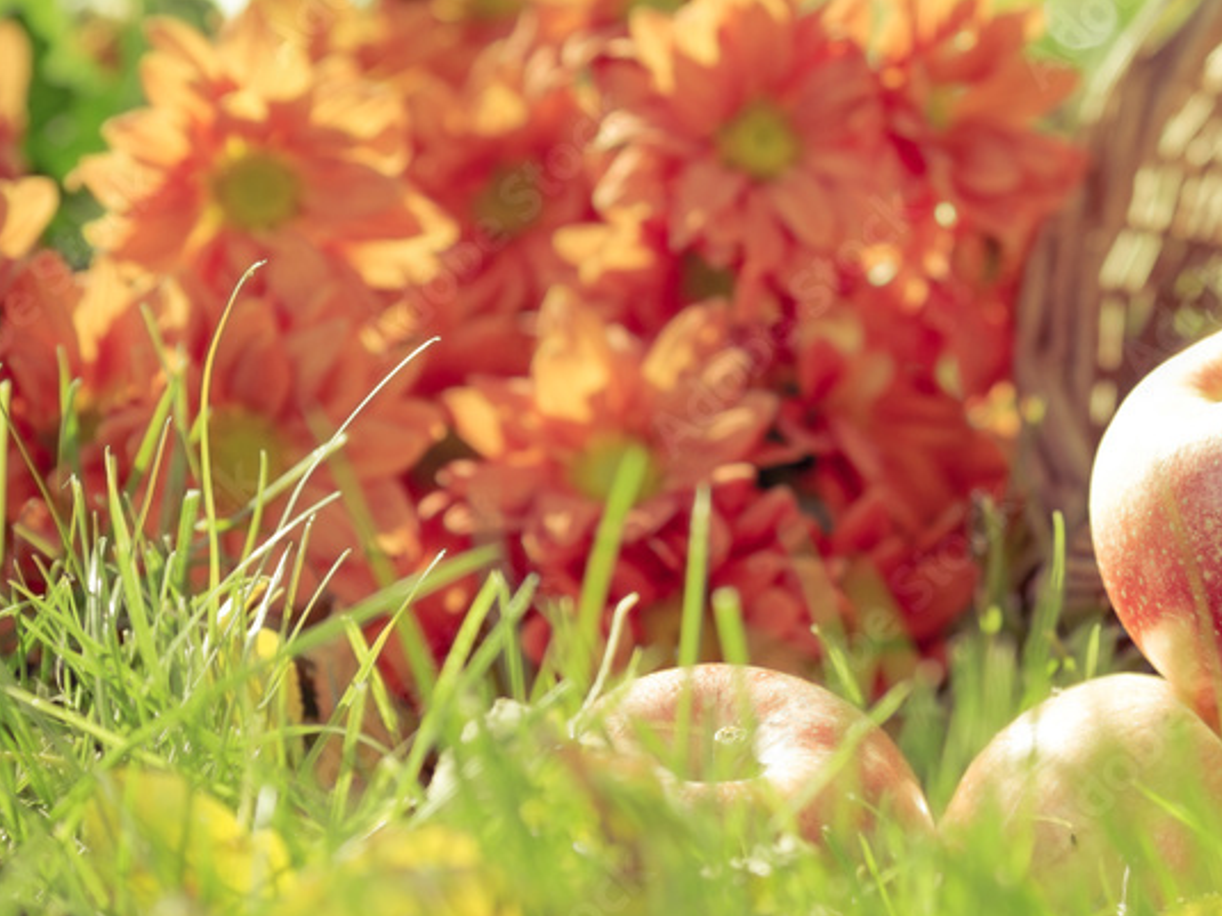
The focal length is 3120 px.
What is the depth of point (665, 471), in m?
0.573
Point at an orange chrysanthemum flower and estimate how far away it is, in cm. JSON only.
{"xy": [259, 167], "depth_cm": 58.1}
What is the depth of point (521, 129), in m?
0.618
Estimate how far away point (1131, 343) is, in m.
0.670
